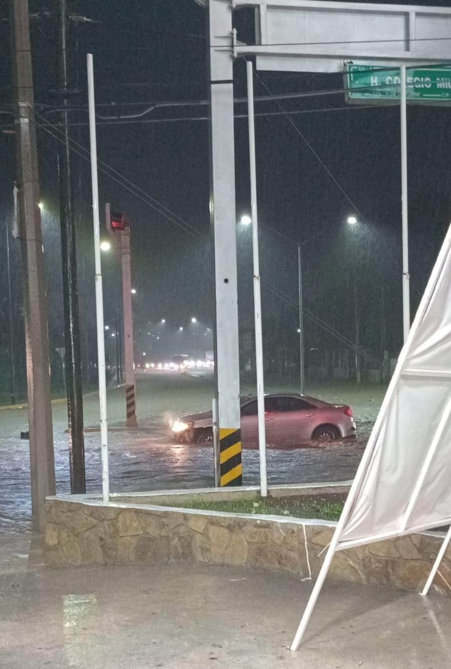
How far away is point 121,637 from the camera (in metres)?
5.42

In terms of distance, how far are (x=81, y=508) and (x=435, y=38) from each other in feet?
22.4

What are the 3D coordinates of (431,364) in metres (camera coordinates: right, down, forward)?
(1.23, 0.18, 4.79)

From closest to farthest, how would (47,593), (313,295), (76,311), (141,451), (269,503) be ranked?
(47,593)
(269,503)
(76,311)
(141,451)
(313,295)

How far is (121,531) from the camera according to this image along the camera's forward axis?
24.4 ft

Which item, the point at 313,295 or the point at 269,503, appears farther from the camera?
the point at 313,295

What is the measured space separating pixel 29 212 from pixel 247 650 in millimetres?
6009

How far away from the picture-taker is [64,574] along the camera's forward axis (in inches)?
286

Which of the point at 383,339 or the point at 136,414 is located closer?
the point at 136,414

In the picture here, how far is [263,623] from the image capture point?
5.62 meters

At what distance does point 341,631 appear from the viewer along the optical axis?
5.39m

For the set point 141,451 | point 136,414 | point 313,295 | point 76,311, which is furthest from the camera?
point 313,295

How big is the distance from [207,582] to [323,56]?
20.8ft

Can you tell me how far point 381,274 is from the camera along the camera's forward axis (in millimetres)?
56688

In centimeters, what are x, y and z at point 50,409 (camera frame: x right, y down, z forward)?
(-203, 88, 934)

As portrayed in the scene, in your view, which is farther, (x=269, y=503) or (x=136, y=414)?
(x=136, y=414)

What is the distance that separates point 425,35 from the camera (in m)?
9.70

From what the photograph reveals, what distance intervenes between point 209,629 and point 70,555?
245 centimetres

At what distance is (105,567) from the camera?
739 cm

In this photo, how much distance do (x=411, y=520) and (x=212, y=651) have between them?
1.51 m

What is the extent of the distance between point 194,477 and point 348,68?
23.7ft

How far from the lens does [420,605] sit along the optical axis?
19.1ft

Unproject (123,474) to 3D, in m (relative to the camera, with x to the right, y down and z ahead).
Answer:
(-1.84, 2.52, 14.52)
